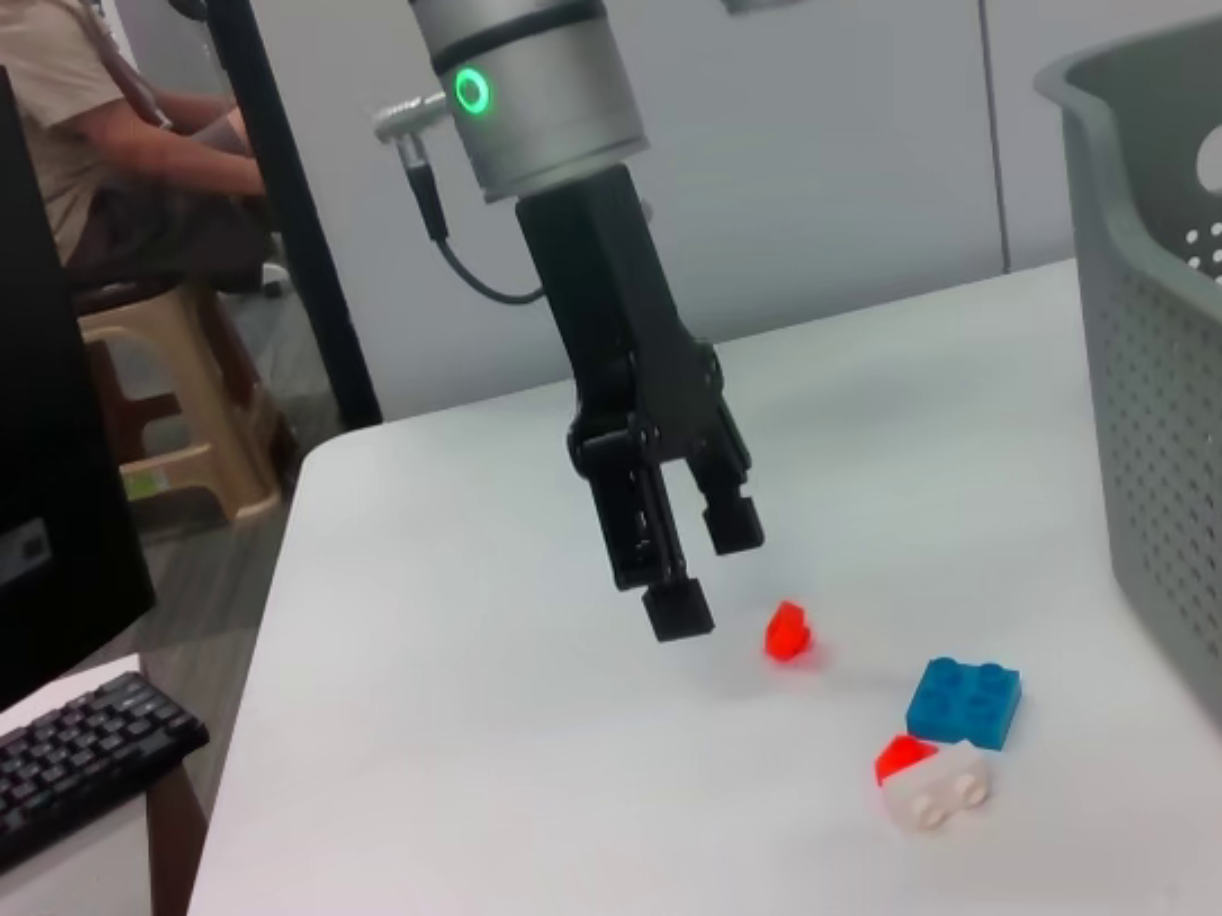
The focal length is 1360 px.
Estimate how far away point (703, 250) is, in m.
0.81
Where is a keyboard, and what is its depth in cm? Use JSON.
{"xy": [55, 775], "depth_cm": 83.4}
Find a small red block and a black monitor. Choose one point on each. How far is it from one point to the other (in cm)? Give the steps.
Small red block: pixel (791, 635), depth: about 50.7 cm
Black monitor: pixel (55, 579), depth: about 80.1 cm
Gap in the image plane: about 40.8 cm
Depth gap = 80.1 - 50.7 = 29.4 cm
Total distance = sqrt(gap in the image plane^2 + depth gap^2) = sqrt(40.8^2 + 29.4^2) = 50.3 cm
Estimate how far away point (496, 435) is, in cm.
74.4
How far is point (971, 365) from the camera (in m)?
0.70
